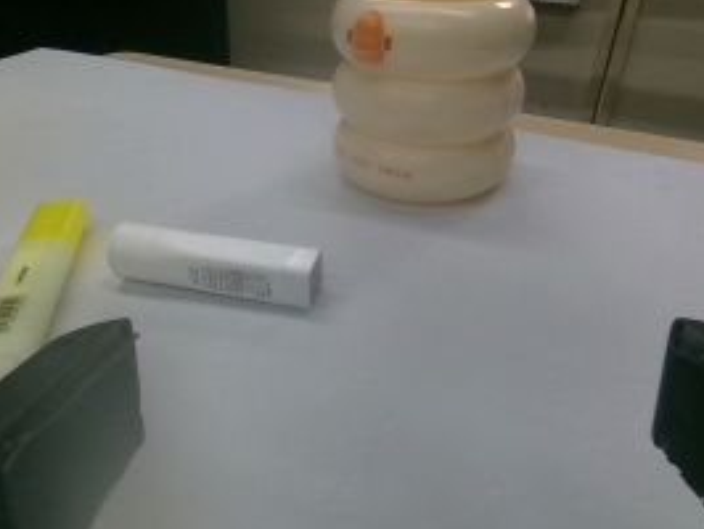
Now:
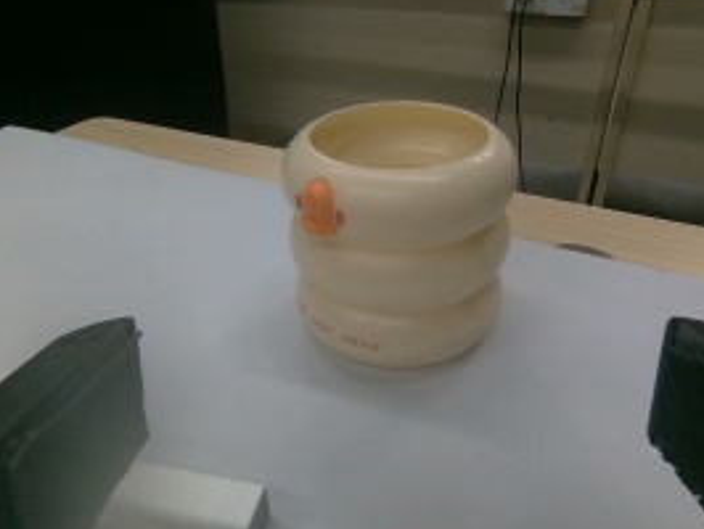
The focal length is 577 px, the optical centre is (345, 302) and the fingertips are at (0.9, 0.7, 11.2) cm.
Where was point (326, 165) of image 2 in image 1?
[375, 3]
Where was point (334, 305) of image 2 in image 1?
[371, 141]
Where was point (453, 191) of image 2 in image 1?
[483, 27]
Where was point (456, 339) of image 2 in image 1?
[478, 177]
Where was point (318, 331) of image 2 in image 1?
[355, 170]
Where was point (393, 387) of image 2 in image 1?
[421, 218]
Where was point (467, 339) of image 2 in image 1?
[486, 180]
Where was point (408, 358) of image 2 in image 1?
[436, 192]
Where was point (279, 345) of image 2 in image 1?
[315, 189]
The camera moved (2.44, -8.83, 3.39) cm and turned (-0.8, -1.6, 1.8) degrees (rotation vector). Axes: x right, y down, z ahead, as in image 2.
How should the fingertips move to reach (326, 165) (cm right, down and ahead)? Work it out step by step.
Match in image 1: (375, 3)
Lens distortion: small
With the camera's turn undone = (375, 3) rotated by (0.8, 1.6, -1.8) degrees = (382, -9)
Parallax in y = -9 - 165 = -174 px
Pixels from centre = -9 - 302 = -311 px
Depth = (focal length · move down - pixels from centre · move ahead) / parallax = (577 · (-8.83) - (-311) · 3.39) / (-174) = (-5094.91 - (-1054.29)) / (-174) = -4040.62 / (-174) = 23.2 cm
Right of the camera = (x - centre x) · depth / focal length = (326 - 345) · 23.2 / 577 = -0.8 cm
Down from the camera = (y - centre y) · depth / focal length = (165 - 302) · 23.2 / 577 = -5.5 cm
From the fingertips = (right, down, depth) - fingertips = (-0.8, -5.5, 23.2) - (0.9, 0.7, 11.2) = (-1.7, -6.2, 12.0) cm
Would the fingertips close on that exact spot? no
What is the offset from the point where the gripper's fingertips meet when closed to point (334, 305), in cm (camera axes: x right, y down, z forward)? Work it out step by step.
Match in image 1: (371, 141)
Lens distortion: small
With the camera's turn undone = (371, 141) rotated by (0.8, 1.6, -1.8) degrees = (382, 131)
Parallax in y = 131 - 305 = -174 px
Pixels from centre = 131 - 302 = -171 px
Depth = (focal length · move down - pixels from centre · move ahead) / parallax = (577 · (-8.83) - (-171) · 3.39) / (-174) = (-5094.91 - (-579.69)) / (-174) = -4515.22 / (-174) = 25.9 cm
Right of the camera = (x - centre x) · depth / focal length = (334 - 345) · 25.9 / 577 = -0.5 cm
Down from the camera = (y - centre y) · depth / focal length = (305 - 302) · 25.9 / 577 = 0.1 cm
From the fingertips = (right, down, depth) - fingertips = (-0.5, 0.1, 25.9) - (0.9, 0.7, 11.2) = (-1.4, -0.6, 14.7) cm
Would the fingertips close on that exact spot? no
